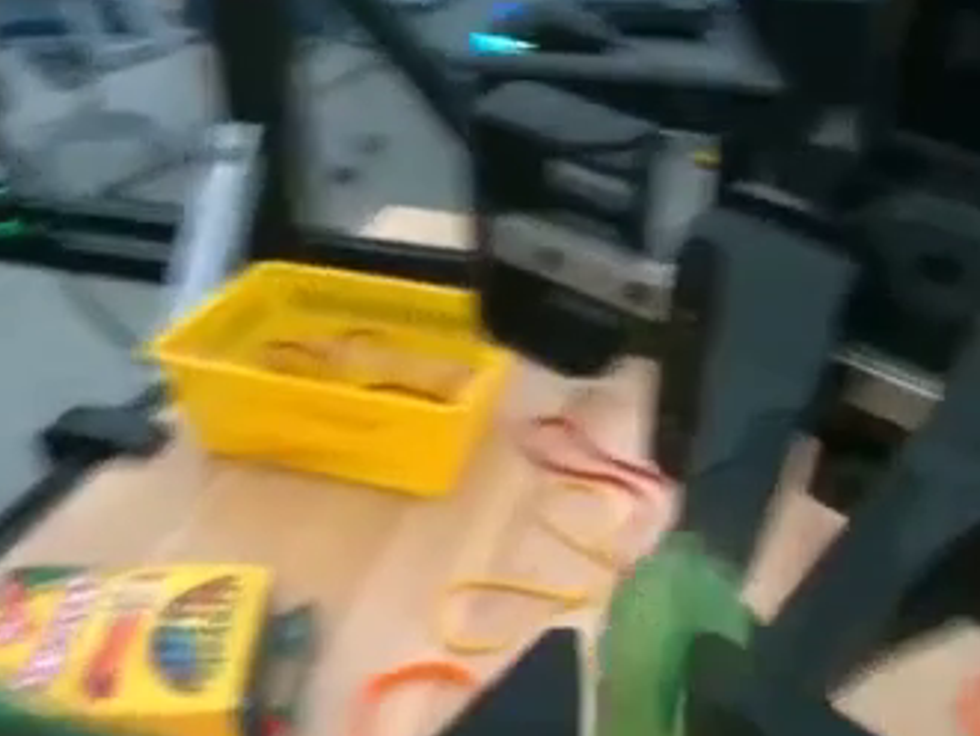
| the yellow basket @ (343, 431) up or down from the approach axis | down |
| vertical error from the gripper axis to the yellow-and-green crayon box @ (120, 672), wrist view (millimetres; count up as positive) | -107 |
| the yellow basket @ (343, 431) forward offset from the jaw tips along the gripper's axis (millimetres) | 317 |
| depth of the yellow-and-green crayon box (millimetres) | 314 |
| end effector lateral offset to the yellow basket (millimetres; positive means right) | -106 |
